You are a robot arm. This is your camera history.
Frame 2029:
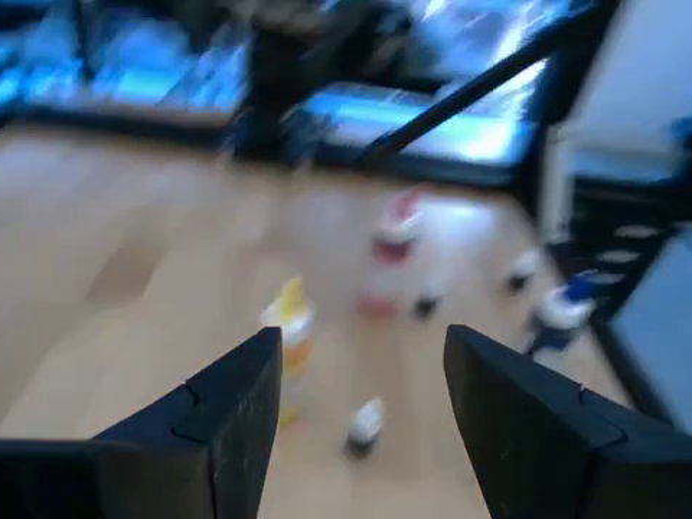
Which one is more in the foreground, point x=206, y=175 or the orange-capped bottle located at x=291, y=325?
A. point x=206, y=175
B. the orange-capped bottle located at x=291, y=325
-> B. the orange-capped bottle located at x=291, y=325
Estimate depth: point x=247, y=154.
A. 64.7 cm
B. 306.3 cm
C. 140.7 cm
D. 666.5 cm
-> A. 64.7 cm
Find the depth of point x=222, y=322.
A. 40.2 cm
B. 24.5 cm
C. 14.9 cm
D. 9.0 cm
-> A. 40.2 cm
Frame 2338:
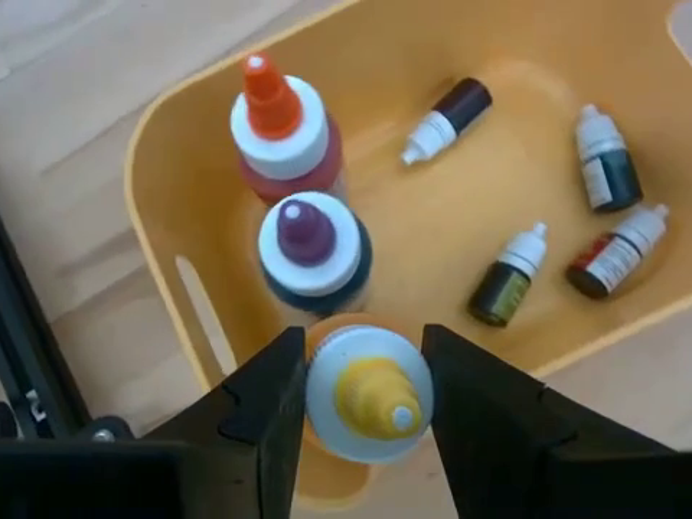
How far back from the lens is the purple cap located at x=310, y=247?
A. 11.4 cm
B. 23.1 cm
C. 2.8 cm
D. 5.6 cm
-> A. 11.4 cm
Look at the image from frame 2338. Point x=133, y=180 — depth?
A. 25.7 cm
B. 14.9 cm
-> B. 14.9 cm
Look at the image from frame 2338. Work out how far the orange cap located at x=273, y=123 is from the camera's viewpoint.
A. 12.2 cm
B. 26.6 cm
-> A. 12.2 cm
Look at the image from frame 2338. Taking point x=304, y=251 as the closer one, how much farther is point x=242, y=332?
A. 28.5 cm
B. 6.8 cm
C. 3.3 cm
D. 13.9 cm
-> B. 6.8 cm
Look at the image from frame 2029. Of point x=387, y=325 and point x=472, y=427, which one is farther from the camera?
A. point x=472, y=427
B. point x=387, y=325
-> B. point x=387, y=325
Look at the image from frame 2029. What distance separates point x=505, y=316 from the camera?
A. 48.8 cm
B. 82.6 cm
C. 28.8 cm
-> A. 48.8 cm
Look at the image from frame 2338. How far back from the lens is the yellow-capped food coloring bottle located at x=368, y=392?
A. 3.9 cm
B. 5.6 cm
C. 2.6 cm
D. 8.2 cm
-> D. 8.2 cm
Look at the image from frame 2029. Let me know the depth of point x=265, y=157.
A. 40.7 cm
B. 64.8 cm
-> B. 64.8 cm
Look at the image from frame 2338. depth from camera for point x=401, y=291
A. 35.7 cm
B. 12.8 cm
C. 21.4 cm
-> C. 21.4 cm
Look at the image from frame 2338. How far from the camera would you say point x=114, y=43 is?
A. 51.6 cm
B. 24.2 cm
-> B. 24.2 cm
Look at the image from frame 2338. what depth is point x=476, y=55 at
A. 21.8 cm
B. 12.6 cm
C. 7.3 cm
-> A. 21.8 cm
